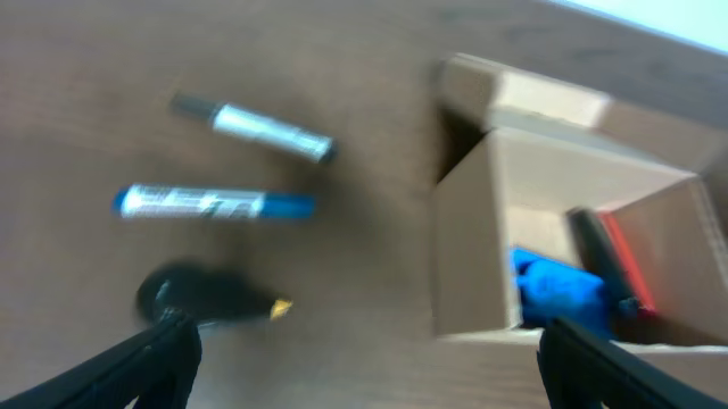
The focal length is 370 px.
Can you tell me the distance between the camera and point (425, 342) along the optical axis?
292mm

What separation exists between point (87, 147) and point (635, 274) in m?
0.468

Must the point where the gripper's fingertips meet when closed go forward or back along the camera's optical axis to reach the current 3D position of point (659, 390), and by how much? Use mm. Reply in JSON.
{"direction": "back", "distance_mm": 36}

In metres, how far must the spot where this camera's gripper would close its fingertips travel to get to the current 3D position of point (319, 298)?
0.195

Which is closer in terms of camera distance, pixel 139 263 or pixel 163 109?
pixel 139 263

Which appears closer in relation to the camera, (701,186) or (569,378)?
(569,378)

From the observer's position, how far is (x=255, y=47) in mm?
356

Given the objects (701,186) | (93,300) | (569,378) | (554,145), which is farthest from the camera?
(701,186)

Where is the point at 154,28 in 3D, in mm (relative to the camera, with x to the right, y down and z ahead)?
(-195, -161, 334)

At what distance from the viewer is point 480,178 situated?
26.4cm

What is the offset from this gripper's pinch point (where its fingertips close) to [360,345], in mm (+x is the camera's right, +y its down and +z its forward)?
(-4, 72, 182)

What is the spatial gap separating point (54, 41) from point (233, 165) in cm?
18.3

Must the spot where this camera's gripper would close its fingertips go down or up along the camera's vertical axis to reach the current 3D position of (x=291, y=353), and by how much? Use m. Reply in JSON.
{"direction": "down", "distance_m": 0.073}

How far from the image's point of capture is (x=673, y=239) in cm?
30.7

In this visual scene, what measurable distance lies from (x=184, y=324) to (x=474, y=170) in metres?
0.230

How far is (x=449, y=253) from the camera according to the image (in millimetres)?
295

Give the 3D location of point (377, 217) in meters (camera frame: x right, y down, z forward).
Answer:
(0.009, 0.011, 0.322)

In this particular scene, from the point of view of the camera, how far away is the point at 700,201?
0.294 meters

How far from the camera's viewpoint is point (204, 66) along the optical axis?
0.333 meters

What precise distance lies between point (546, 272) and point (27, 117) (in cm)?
42.8

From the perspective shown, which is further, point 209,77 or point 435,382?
point 209,77

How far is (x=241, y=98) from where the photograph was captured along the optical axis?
13.02 inches

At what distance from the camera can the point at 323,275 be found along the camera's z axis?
0.290 metres

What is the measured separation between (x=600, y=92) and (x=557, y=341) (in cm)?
49.7

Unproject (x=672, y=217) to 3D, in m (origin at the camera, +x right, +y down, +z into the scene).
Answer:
(0.260, 0.011, 0.311)

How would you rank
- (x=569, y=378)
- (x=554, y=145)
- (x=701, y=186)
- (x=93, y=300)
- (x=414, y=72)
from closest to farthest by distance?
(x=569, y=378) < (x=93, y=300) < (x=554, y=145) < (x=701, y=186) < (x=414, y=72)

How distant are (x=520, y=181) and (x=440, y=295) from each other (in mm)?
122
